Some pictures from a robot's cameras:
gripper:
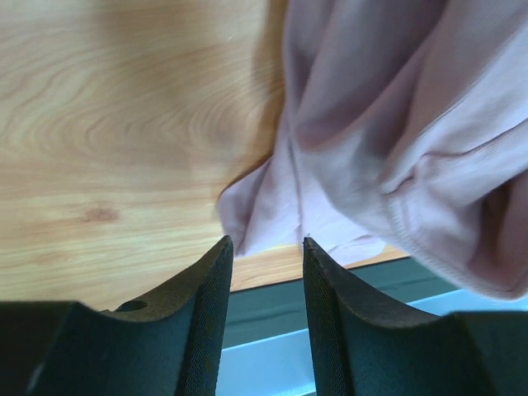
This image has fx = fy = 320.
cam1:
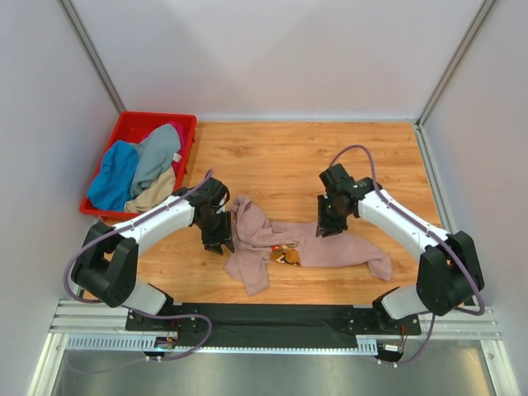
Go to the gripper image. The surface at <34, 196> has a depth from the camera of 14.8 centimetres.
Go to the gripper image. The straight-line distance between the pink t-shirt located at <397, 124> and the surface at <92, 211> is 15.0 centimetres.
